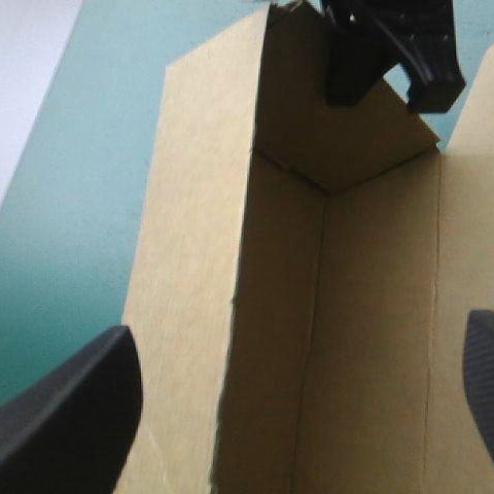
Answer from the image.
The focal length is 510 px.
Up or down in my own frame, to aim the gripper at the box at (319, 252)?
Down.

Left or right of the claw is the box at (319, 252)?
Right.

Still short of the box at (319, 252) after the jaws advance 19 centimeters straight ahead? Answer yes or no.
Yes.

